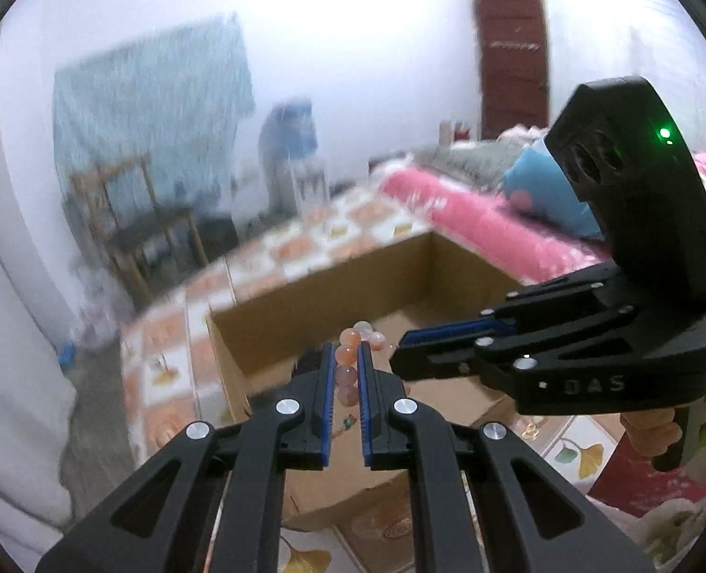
Prompt: Which is closest to the camera between point (x=319, y=120) and point (x=328, y=249)?
Response: Point (x=328, y=249).

Prompt: Which is closest to the camera between point (x=338, y=266) and point (x=324, y=153)?
Response: Point (x=338, y=266).

Prompt: Which is closest to the camera between point (x=339, y=245) and point (x=281, y=303)?
Response: Point (x=281, y=303).

Prompt: Please tell me the depth of point (x=388, y=508) as seen from the camera.
Response: 7.6 inches.

Prompt: Next, the distance between point (x=324, y=153) and point (x=281, y=303).
Response: 64.6 inches.

Prompt: How far off is point (x=339, y=245) from point (x=319, y=120)?
Response: 55.0 inches.

Prompt: What's the spatial distance between point (x=338, y=266) and point (x=388, y=508)?
Response: 9.8 inches.

